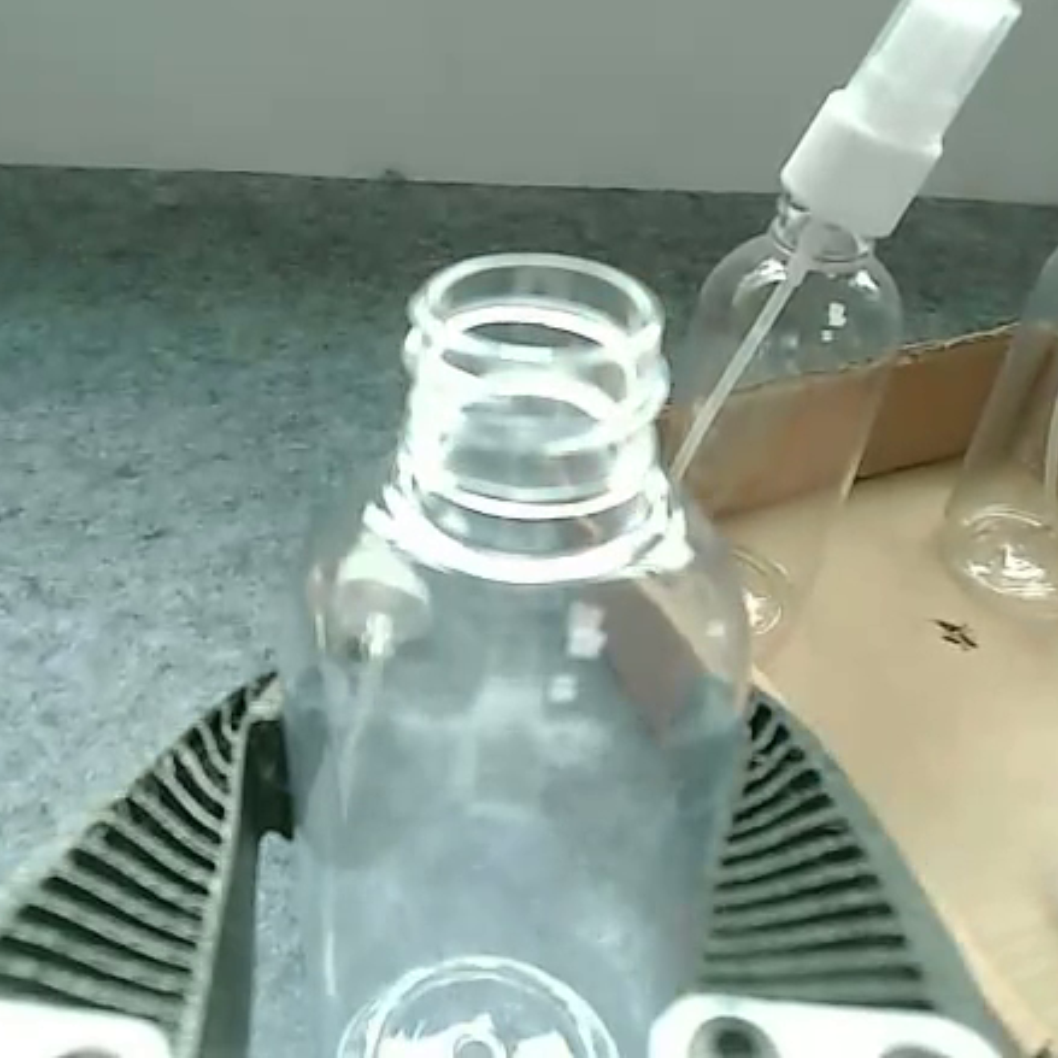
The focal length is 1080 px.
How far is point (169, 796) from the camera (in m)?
0.102
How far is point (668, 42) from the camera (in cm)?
41.2
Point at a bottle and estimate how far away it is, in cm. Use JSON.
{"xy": [791, 345], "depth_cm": 21.8}
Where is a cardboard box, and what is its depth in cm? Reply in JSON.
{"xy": [1020, 755], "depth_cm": 24.5}
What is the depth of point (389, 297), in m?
0.381
